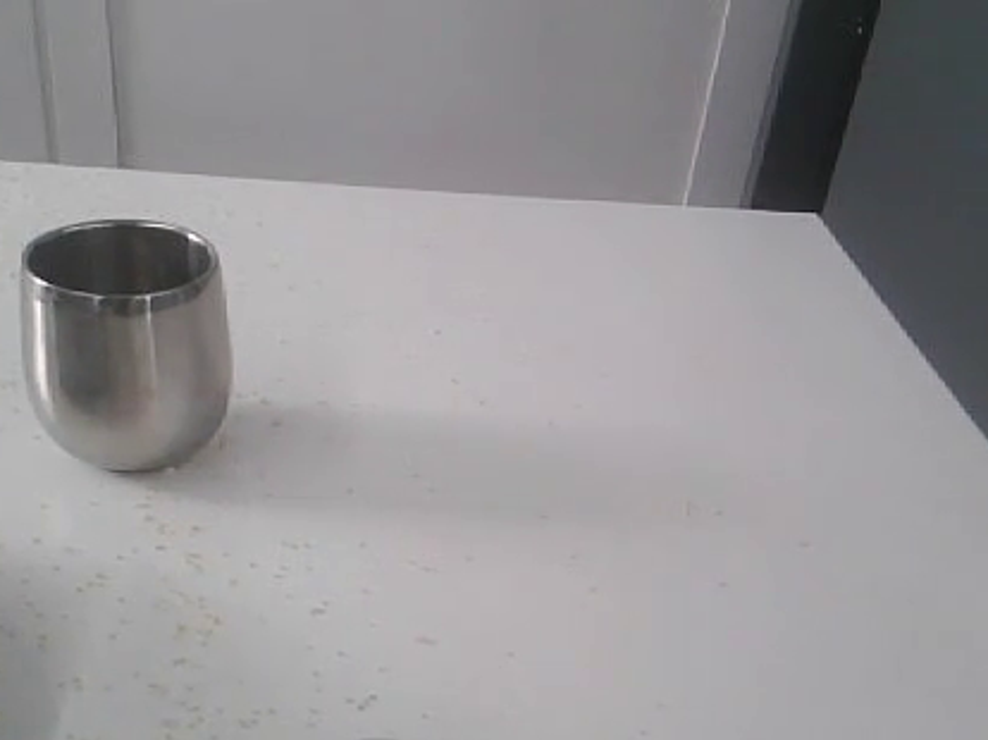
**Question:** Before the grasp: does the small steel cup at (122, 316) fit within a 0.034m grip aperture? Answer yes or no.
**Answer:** no

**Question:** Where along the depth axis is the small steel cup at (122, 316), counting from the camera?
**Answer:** Roughly 40.5cm.

